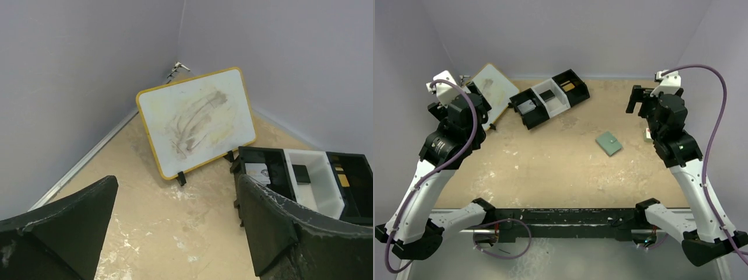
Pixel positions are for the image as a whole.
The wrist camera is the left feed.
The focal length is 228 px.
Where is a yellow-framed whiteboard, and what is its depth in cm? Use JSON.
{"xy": [195, 120], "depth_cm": 56.0}
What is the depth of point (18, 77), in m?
0.306
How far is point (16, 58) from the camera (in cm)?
29.0
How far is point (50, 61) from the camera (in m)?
0.338
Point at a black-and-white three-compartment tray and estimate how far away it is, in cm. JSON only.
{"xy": [303, 152], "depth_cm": 58.2}
